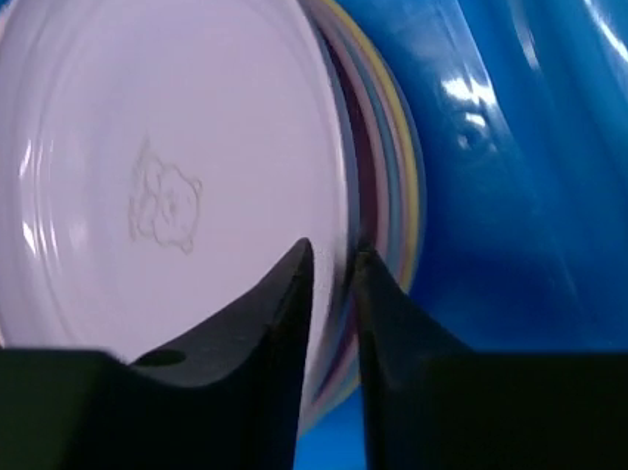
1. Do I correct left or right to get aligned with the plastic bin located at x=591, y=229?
right
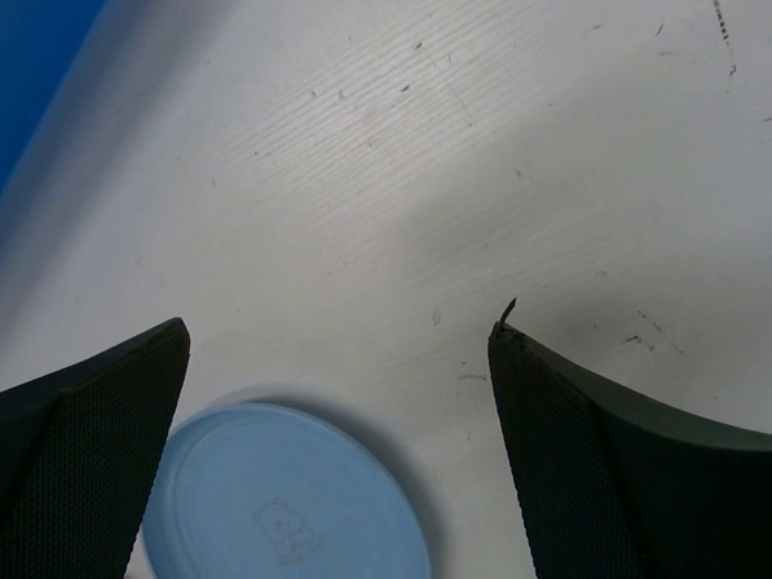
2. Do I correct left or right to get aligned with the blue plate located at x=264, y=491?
left
